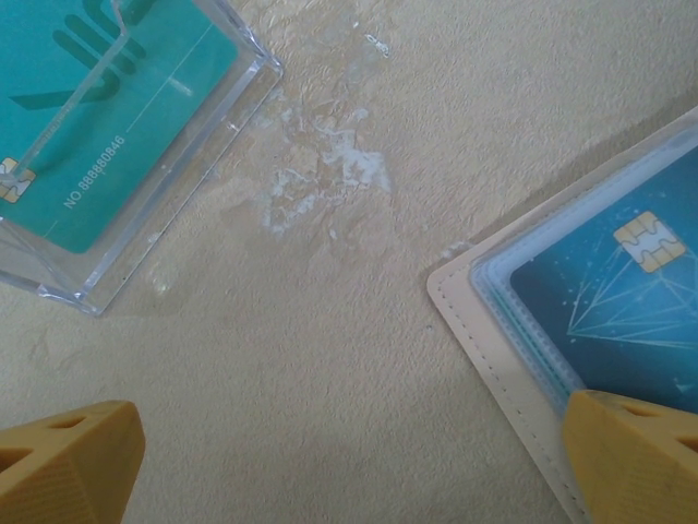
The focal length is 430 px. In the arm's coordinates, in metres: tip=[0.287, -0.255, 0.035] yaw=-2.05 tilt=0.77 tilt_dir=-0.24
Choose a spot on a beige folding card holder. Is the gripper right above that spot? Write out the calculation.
Beige folding card holder: pixel (537, 423)
Going straight down, the gripper lands at: (365, 410)
Gap right in the picture ≈ 0.042 m
Gap up in the picture ≈ -0.002 m
Picture right, in the arm's axes = (cos(yaw), sin(yaw)) = (cos(-2.05), sin(-2.05)) = (-0.461, -0.887)
Picture up, in the arm's axes = (-sin(yaw), cos(yaw)) = (0.887, -0.461)
Move = gap right × picture right + gap up × picture up = 0.042 × (-0.461, -0.887) + (-0.002) × (0.887, -0.461) = (-0.021, -0.036) m
Target = tip + move = (0.287, -0.255) + (-0.021, -0.036) = (0.266, -0.291) m
Length of the move = √((-0.021)² + (-0.036)²) = 0.042 m
Lined up (within 0.02 m)? 0.042 ≥ 0.02, so no
